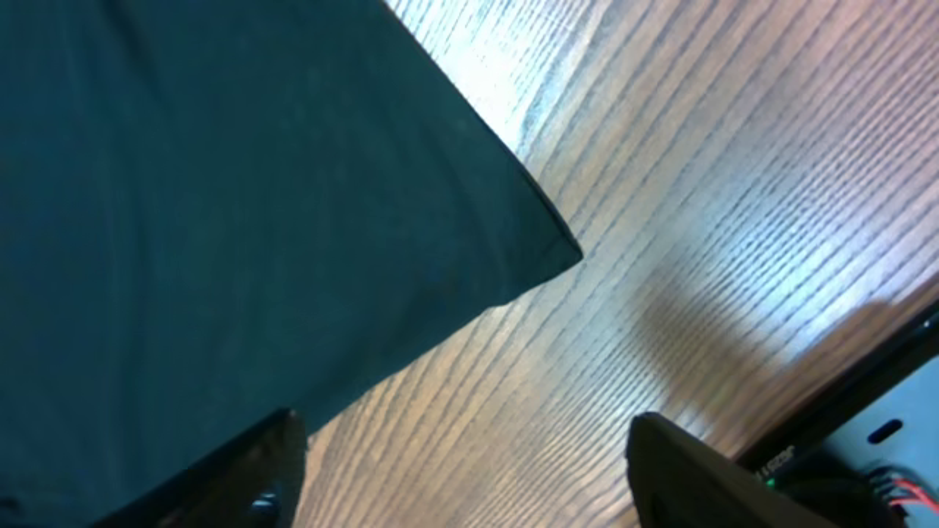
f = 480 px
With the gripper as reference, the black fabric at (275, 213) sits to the left.
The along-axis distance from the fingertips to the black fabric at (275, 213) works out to 0.179 m.
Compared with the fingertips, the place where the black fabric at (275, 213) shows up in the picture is higher.
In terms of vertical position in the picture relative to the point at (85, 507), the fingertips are further up.
